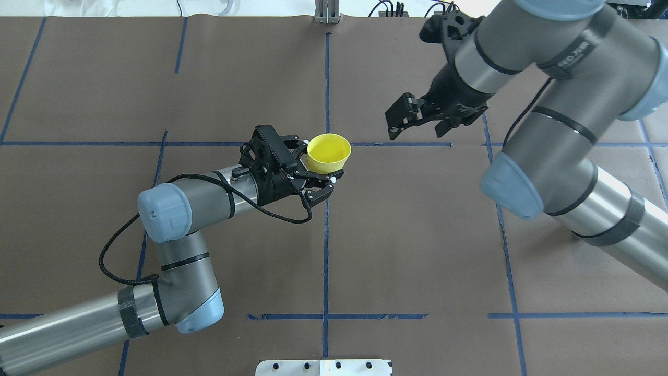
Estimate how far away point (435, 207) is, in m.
0.846
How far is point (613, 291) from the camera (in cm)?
78.5
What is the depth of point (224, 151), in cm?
89.1
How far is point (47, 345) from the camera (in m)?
0.489
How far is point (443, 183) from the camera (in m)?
0.862
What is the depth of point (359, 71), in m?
0.978
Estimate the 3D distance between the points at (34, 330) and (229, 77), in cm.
68.9
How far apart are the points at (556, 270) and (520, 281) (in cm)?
8.6
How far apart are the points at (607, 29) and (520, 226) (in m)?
0.558
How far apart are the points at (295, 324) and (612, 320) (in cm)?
66.0
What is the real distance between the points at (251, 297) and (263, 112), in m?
0.453
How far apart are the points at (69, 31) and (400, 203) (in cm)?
102.7
